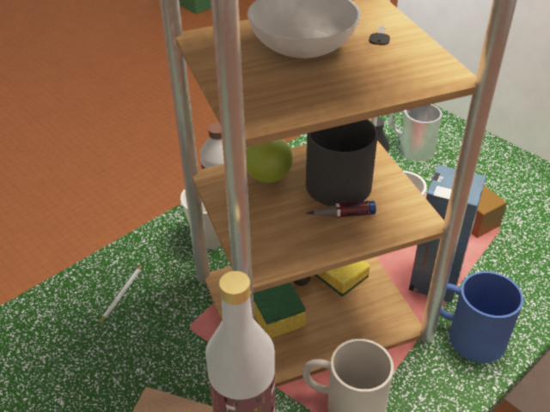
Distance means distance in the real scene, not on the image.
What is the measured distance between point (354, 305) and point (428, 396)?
6.88 inches

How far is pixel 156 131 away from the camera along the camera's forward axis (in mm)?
2611

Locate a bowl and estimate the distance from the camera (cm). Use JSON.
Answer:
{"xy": [303, 25], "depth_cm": 77.2}

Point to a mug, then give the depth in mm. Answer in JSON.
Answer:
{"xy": [357, 372], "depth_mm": 898}

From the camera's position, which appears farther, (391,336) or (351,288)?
(351,288)

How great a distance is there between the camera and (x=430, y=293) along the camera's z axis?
0.900m

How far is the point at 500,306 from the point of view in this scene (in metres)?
0.955

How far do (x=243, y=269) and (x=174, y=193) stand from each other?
5.421 ft

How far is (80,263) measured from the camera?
1.089 m

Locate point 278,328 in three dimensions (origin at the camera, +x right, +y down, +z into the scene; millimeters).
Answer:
(4, 176, 950)

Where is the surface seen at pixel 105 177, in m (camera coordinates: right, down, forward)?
(-0.616, -0.105, 2.404)

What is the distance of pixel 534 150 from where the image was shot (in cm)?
128.6

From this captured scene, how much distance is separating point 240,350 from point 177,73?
0.339 meters

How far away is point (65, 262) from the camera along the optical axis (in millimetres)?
2092

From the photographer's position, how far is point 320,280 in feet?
3.421

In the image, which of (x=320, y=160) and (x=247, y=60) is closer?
(x=247, y=60)

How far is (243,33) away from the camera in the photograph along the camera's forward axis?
77.3 cm

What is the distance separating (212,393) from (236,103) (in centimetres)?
35.4
